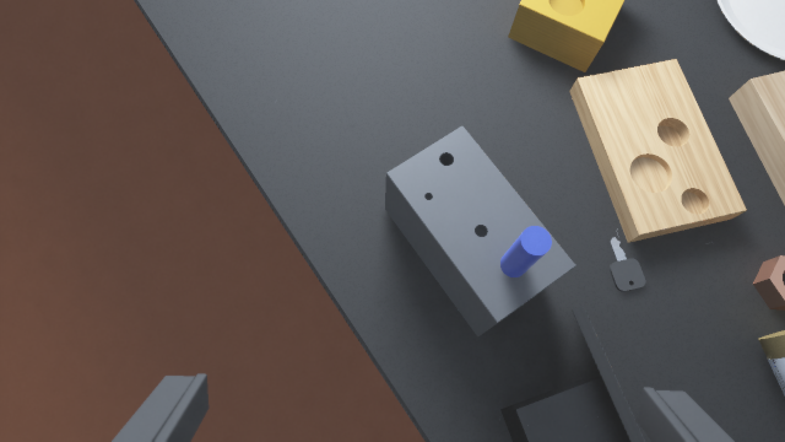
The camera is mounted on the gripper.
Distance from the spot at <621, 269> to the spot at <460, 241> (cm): 15.6 centimeters
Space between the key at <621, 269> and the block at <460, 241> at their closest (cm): 5.6 centimeters
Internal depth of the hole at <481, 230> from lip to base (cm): 0.9 centimeters
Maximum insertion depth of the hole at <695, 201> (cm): 0.9 centimeters
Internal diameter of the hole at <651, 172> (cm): 3.4 centimeters
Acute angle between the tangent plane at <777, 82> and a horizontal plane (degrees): 0 degrees
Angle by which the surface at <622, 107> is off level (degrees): 0 degrees
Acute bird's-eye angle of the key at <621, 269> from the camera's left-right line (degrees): 77 degrees
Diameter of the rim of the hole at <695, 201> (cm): 2.3 centimeters
